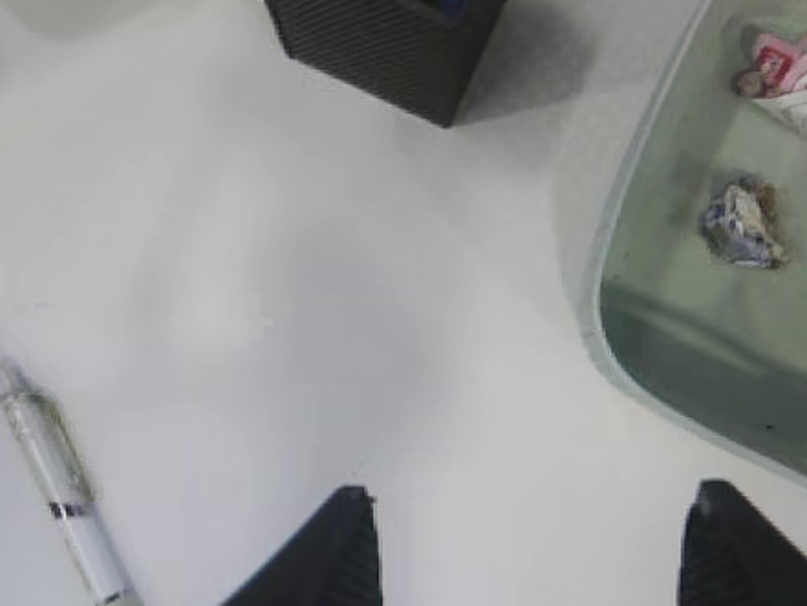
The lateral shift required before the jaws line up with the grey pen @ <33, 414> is 0.18 metres to the left.
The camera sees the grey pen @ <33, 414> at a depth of 0.33 metres.
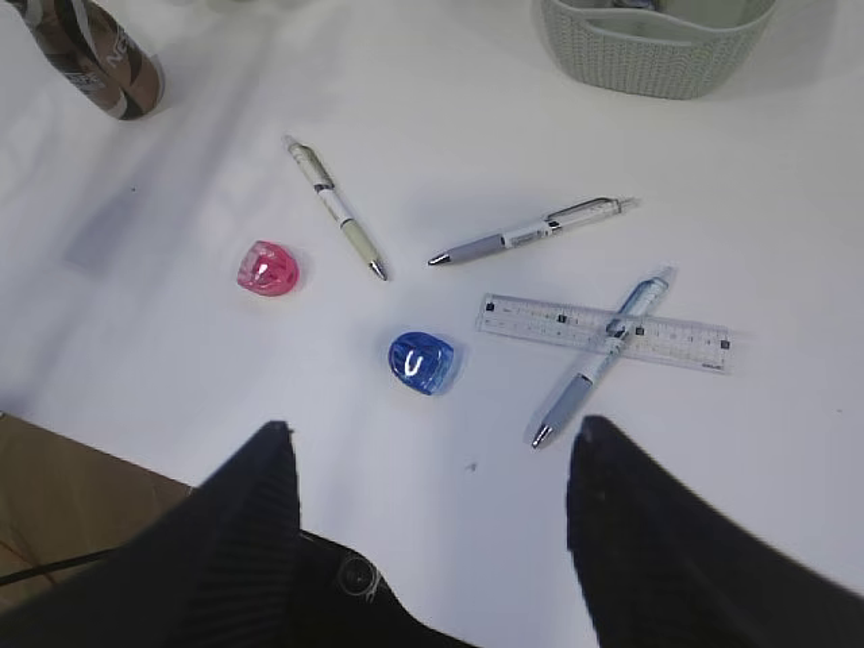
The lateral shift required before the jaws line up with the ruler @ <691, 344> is 0.17 metres to the right.
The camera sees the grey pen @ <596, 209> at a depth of 0.46 metres.
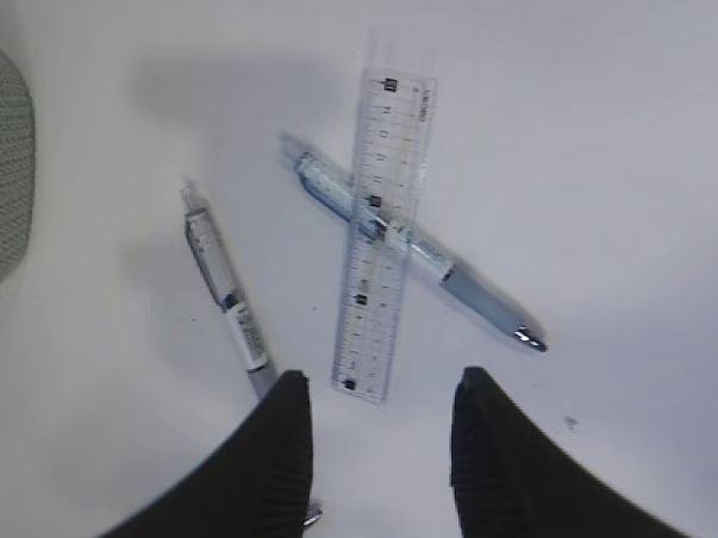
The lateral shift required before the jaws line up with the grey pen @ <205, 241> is 0.08 metres to the left.
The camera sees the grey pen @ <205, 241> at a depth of 0.28 metres.
